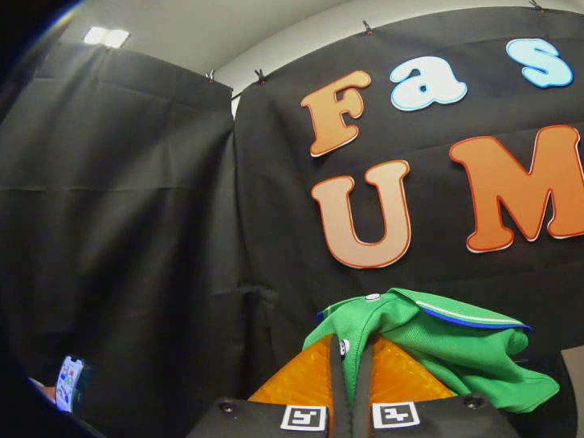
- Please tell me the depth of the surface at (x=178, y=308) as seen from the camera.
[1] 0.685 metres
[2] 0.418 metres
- [1] 0.685 metres
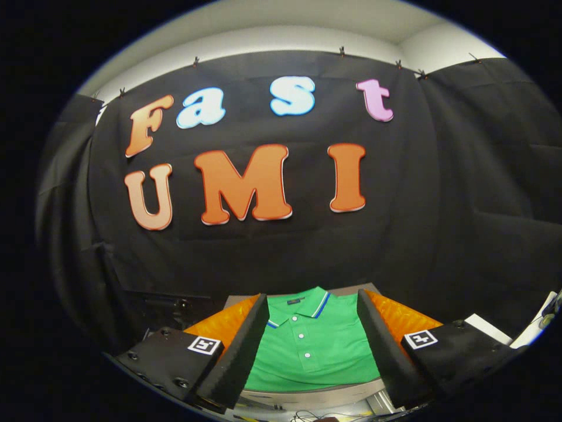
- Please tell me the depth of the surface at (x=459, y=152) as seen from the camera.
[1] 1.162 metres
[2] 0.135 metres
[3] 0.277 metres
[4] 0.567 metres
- [4] 0.567 metres
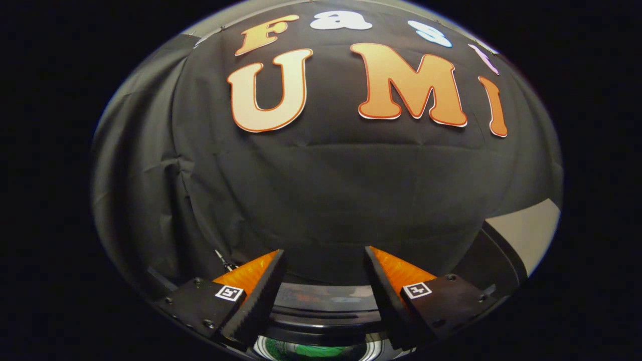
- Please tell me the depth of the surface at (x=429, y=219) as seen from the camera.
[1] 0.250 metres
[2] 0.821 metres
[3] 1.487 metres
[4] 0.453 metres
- [4] 0.453 metres
